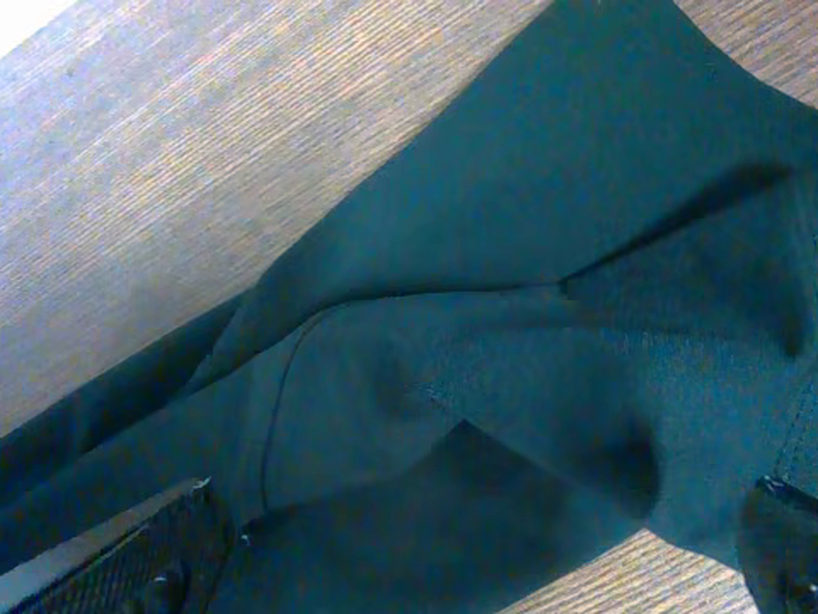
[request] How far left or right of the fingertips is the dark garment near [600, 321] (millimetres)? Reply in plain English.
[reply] Approximately 34 mm right.
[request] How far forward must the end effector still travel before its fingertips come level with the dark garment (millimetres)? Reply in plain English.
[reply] Estimated 71 mm.
